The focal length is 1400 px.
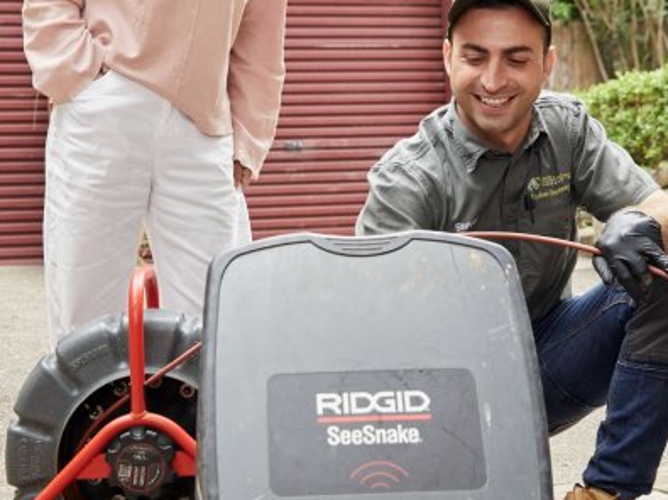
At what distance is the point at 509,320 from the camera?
1.77m

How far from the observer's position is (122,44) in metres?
2.93

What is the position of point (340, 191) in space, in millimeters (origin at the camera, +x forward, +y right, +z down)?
(10937, 53, -460)

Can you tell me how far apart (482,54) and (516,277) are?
3.18 feet

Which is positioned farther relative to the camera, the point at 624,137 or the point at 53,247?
the point at 624,137

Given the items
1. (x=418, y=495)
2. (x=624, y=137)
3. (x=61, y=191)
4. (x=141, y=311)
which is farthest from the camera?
(x=624, y=137)

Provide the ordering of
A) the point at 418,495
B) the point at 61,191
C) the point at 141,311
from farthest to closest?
the point at 61,191 > the point at 141,311 > the point at 418,495

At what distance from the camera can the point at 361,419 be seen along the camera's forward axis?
1.68 metres

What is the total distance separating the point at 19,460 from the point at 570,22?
12.8m

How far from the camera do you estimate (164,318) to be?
103 inches

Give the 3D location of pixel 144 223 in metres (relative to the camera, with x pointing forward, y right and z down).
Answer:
(3.17, -0.43, -0.06)

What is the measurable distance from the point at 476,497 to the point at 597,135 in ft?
4.50

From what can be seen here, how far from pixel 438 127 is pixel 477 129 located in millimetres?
89

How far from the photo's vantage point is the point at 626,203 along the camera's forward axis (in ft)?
9.29

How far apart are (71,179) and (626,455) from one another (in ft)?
4.17

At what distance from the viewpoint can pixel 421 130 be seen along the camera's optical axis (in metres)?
2.83

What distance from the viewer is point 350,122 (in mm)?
10883

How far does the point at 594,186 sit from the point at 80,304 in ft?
3.61

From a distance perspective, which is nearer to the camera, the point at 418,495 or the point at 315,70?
the point at 418,495

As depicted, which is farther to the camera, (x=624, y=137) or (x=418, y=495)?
(x=624, y=137)

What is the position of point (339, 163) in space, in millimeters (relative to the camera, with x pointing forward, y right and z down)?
(10901, 40, -684)

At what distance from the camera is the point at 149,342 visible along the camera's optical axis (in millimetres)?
2594

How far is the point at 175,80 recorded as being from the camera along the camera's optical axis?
2961mm
